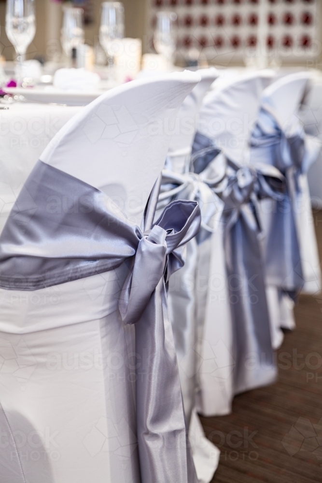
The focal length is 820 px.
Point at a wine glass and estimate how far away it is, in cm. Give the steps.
Pixel: (72, 31)
Edge pixels: (72, 63), (74, 7)
Span in the image = √((74 - 72)² + (63 - 7)²) = 56 px
Actual span ≈ 19.3 cm
Distance = focal length · actual span / span in the image = 820 · 19.3 / 56 = 282.6 cm
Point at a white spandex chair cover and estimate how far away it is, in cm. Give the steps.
Pixel: (218, 327)
Edge pixels: (216, 414), (238, 78)
Span in the image = √((238 - 216)² + (414 - 78)²) = 337 px
Actual span ≈ 89.1 cm
Distance = focal length · actual span / span in the image = 820 · 89.1 / 337 = 216.8 cm
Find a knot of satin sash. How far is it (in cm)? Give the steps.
Pixel: (158, 256)
Edge pixels: (122, 320), (190, 201)
Span in the image = √((190 - 122)² + (320 - 201)²) = 137 px
Actual span ≈ 25.5 cm
Distance = focal length · actual span / span in the image = 820 · 25.5 / 137 = 152.6 cm
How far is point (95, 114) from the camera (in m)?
1.420
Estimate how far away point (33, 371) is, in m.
1.511
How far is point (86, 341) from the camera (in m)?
1.528
